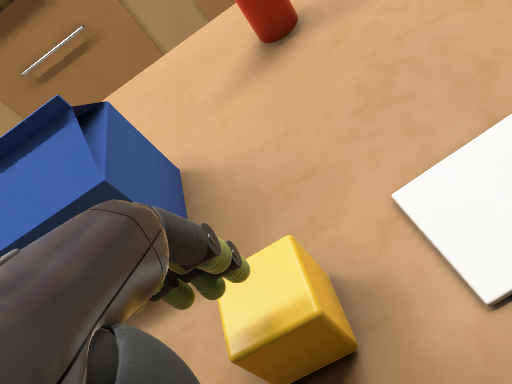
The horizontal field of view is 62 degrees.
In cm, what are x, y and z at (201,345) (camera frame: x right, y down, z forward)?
(-4.1, 11.6, 32.4)

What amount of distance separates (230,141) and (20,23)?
2.090m

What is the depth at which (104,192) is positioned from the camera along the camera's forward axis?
0.325m

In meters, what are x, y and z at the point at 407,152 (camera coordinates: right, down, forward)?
(0.116, -0.030, 0.328)

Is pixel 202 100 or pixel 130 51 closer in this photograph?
pixel 202 100

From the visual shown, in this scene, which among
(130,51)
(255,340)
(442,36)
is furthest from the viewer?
(130,51)

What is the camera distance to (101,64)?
2.278 metres

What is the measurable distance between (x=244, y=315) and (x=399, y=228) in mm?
125

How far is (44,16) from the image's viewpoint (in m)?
2.065

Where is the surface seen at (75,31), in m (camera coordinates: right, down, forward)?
(-0.888, -0.790, 2.104)

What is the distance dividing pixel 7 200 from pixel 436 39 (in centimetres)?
39.1

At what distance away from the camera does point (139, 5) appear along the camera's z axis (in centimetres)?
214.1

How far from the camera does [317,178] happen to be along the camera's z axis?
14.23 inches

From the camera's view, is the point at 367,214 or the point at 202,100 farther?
the point at 202,100

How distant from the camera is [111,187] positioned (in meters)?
0.324

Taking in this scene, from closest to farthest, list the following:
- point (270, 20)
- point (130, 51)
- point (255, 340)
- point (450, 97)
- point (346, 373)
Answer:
1. point (255, 340)
2. point (346, 373)
3. point (450, 97)
4. point (270, 20)
5. point (130, 51)

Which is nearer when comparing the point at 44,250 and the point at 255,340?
the point at 44,250

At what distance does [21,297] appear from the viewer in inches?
3.21

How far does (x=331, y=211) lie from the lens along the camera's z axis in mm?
334

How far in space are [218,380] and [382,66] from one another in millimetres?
306

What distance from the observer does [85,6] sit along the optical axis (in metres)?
2.077

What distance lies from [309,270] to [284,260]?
16mm

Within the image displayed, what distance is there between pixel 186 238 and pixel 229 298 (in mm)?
110
